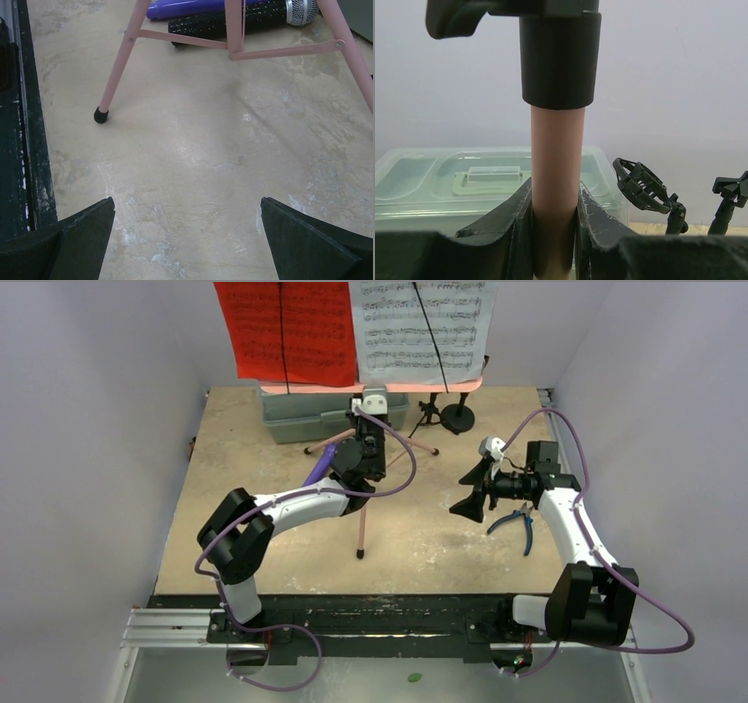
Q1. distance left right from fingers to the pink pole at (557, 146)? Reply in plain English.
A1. Compared with the fingertips, the pink pole at (557, 146) sits off to the side by 0.3 cm right.

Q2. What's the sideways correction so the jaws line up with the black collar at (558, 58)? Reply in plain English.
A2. Measured sideways from the fingers, the position of the black collar at (558, 58) is 0.4 cm right.

